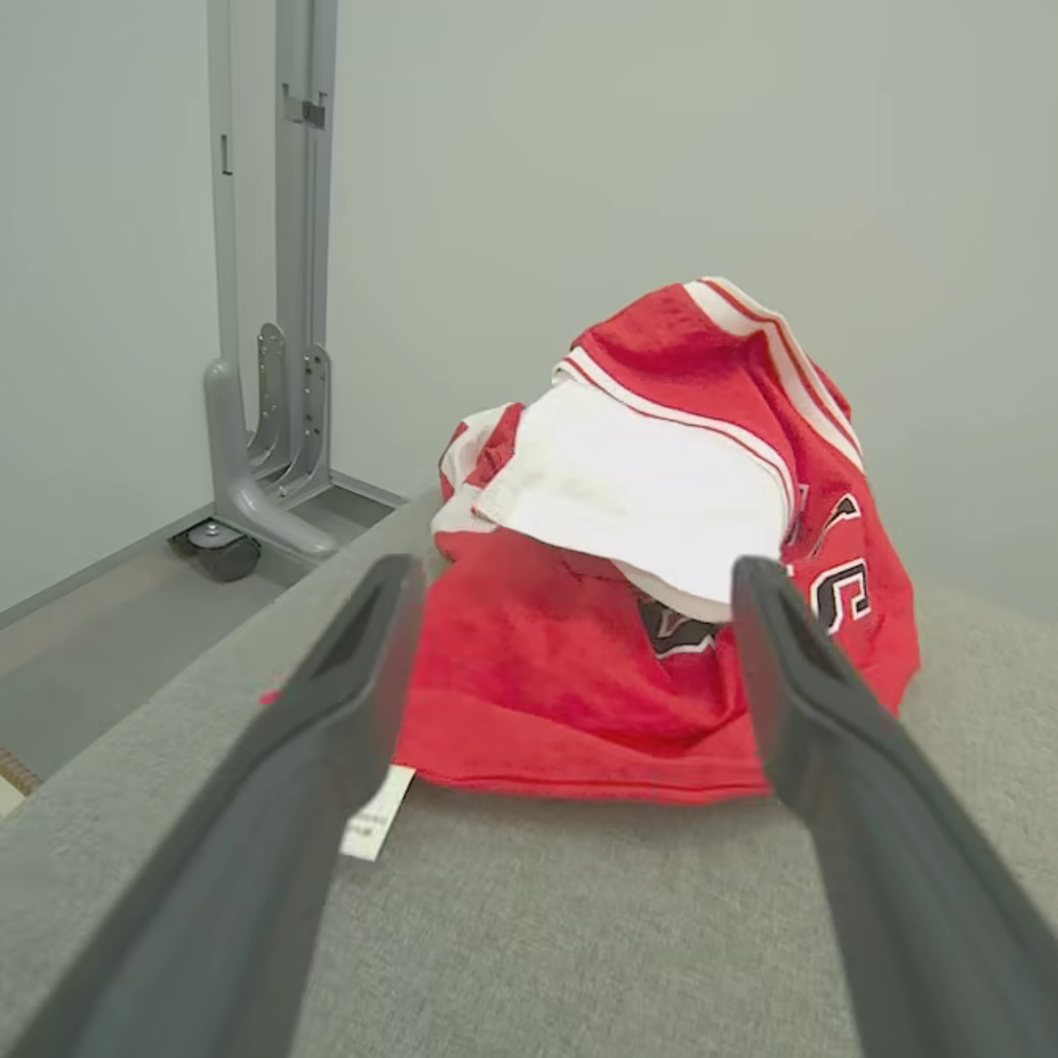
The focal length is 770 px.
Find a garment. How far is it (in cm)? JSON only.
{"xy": [673, 466], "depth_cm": 28.7}
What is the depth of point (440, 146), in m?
0.68
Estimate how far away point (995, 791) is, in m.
0.29
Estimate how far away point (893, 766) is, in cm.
7.6
